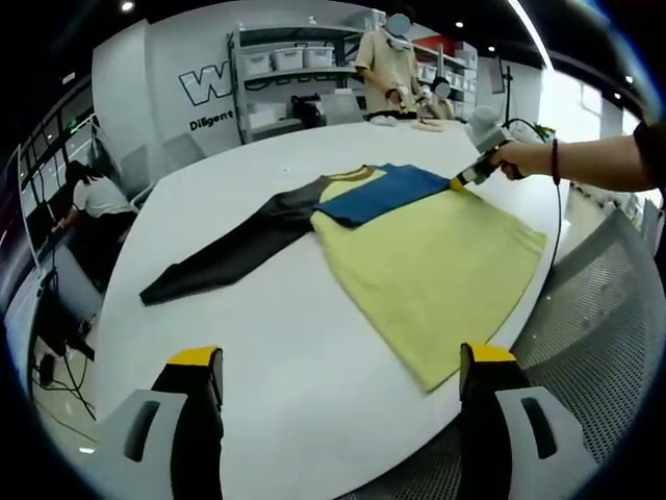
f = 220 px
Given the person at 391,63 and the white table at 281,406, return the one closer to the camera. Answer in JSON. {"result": "white table"}
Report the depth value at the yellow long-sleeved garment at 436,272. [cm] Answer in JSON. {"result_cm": 24.9}
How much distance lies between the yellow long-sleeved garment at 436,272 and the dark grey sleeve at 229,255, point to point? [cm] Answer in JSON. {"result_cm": 27.7}
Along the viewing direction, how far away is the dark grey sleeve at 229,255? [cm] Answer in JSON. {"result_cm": 28.8}
